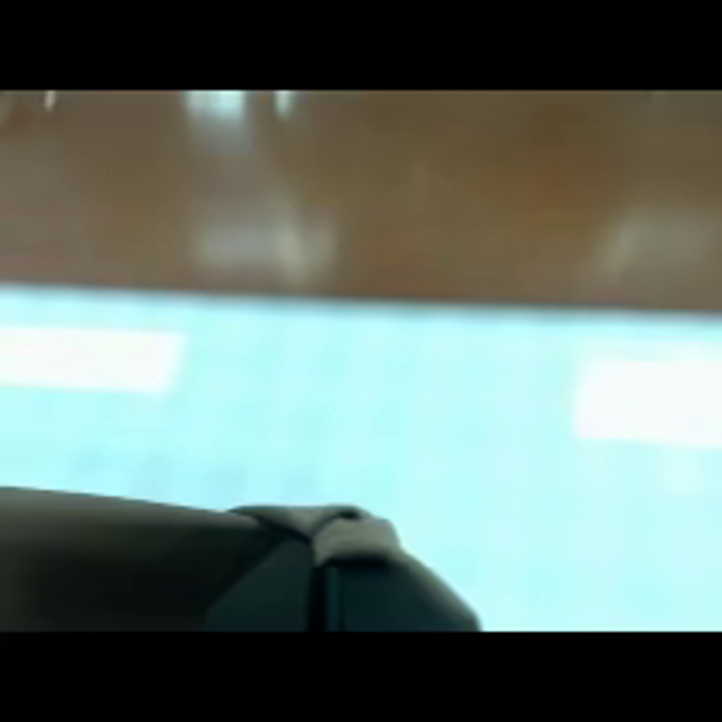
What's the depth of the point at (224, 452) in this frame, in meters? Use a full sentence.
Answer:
The point at (224, 452) sits 0.741 m from the camera.
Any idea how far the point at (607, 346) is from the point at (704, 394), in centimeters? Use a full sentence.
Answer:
A straight line from the point at (607, 346) to the point at (704, 394) would be 9.8 cm long.
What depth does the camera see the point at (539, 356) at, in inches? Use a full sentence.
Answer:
Relative to the camera, the point at (539, 356) sits at a depth of 29.4 in.
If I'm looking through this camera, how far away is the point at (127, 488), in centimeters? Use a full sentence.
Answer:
The distance from the camera to the point at (127, 488) is 73.4 cm.
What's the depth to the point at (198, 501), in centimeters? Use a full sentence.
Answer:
From where the picture was taken, the point at (198, 501) is about 71.4 cm away.
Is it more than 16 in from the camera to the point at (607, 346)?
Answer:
Yes.
